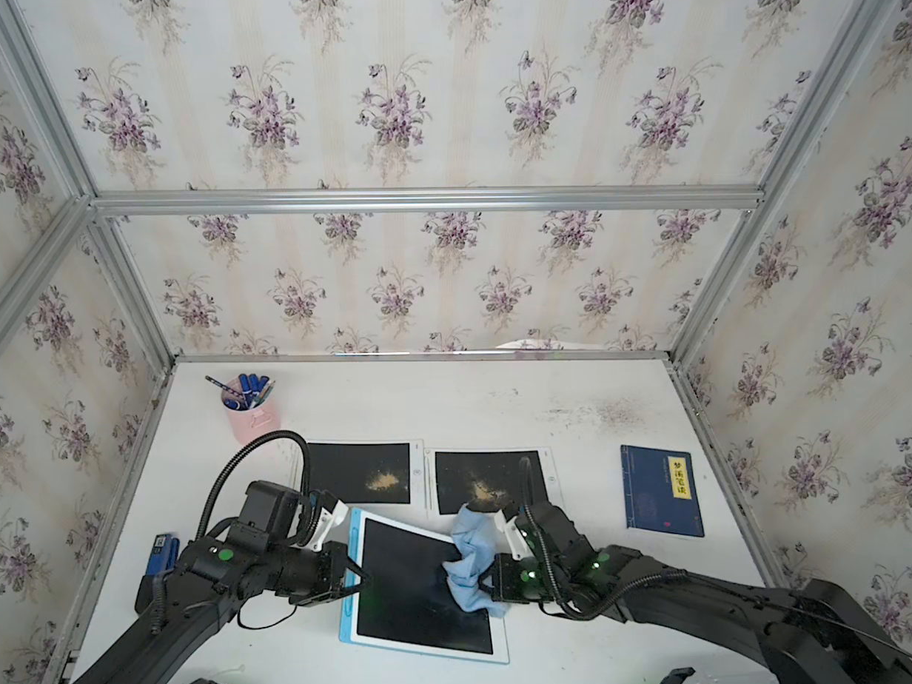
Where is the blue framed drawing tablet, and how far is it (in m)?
(399, 602), 1.015 m
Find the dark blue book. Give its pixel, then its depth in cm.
(661, 496), 100.3 cm
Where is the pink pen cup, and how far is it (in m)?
(261, 419), 1.013 m
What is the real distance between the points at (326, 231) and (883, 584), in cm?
106.7
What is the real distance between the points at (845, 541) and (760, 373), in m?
0.33
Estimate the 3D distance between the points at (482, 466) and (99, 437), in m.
0.73
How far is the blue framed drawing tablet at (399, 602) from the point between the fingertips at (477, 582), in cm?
21.4
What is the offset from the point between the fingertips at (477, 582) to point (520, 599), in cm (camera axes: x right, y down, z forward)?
5.0, -0.4, -8.9
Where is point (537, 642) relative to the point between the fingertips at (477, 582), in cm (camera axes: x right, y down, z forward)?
9.0, 8.7, -2.0
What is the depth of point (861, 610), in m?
0.46
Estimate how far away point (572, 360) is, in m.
1.25
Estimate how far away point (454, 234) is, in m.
1.07
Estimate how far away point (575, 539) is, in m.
0.69
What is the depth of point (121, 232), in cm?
102.3
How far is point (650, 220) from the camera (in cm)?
103.7
